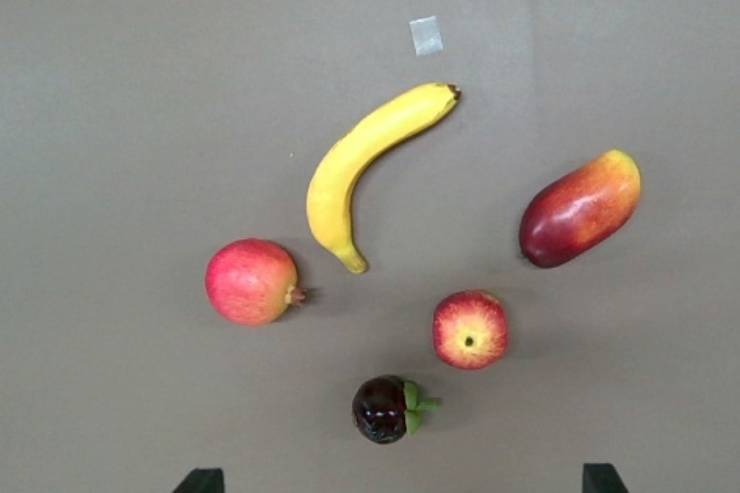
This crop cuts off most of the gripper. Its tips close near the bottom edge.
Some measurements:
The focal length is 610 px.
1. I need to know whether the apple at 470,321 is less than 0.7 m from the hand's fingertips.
Yes.
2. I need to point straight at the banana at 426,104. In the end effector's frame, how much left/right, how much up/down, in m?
0.01 m left, then 0.16 m up.
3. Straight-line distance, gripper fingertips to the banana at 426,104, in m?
Roughly 0.40 m.
